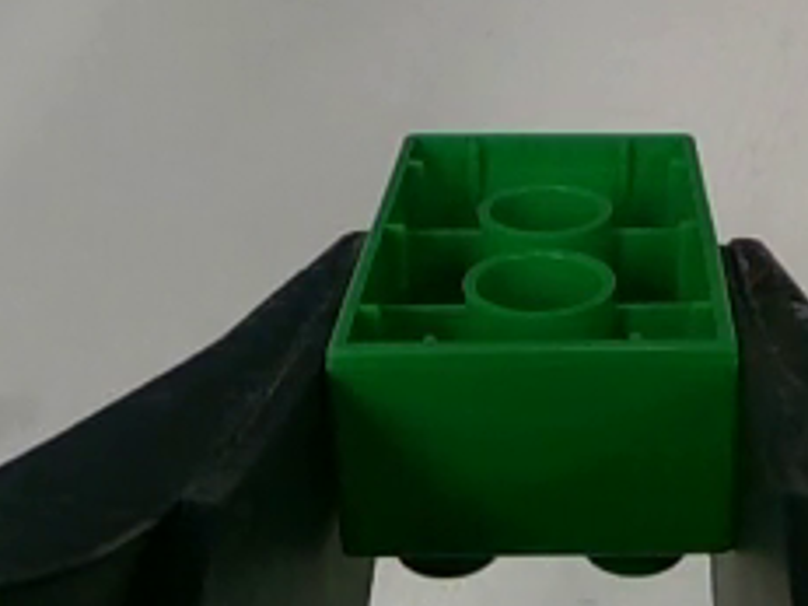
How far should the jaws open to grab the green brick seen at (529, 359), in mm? 32 mm
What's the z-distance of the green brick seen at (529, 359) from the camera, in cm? 10.5 cm
